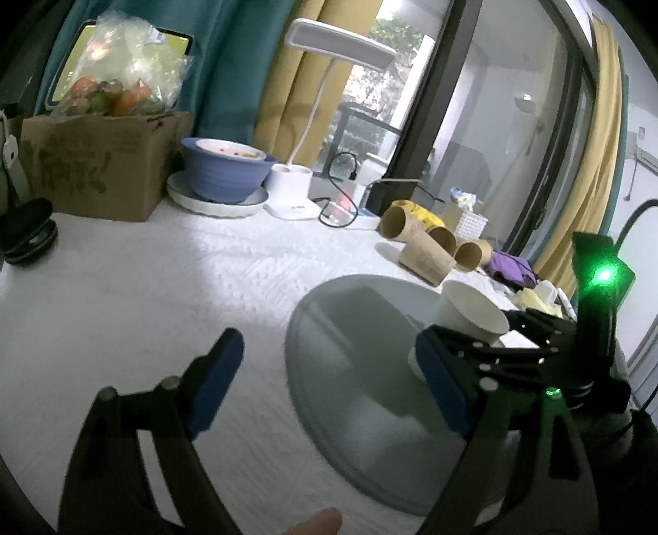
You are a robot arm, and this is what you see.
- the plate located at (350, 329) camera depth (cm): 23.7
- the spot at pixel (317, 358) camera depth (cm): 19.4
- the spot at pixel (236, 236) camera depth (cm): 31.9
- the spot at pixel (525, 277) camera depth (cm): 54.9
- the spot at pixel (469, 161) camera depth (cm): 72.2
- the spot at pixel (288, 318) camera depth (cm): 22.7
